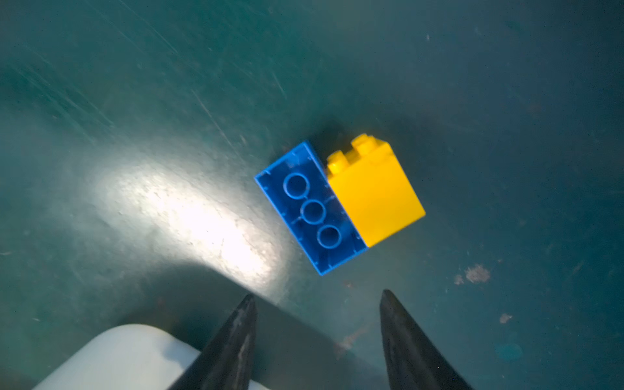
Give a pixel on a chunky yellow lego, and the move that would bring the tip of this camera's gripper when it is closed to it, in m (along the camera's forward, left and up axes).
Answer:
(375, 195), offset (0.008, -0.030, 0.045)

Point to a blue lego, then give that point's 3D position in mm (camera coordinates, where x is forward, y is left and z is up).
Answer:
(310, 207), at (117, 1, -13)

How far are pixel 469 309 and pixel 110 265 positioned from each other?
25.2 cm

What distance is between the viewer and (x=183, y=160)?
13.3cm

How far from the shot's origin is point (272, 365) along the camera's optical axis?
168mm

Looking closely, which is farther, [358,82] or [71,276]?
[71,276]

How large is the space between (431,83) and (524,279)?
0.456ft

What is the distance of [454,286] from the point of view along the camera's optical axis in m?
0.149

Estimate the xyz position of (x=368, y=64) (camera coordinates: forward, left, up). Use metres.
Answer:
(0.118, -0.030, 0.060)

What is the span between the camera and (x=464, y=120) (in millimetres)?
124

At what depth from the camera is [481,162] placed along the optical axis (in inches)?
5.09

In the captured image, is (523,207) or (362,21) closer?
(362,21)

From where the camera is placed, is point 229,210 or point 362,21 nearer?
point 362,21

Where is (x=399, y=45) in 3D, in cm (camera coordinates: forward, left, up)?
(11.6, -4.6, 6.8)

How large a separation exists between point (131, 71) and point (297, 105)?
9.5cm

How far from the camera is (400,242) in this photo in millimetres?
142

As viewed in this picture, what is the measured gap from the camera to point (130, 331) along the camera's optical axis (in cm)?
14.5

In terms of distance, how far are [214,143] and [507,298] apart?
0.216 m

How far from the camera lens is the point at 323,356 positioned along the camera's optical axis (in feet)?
0.543
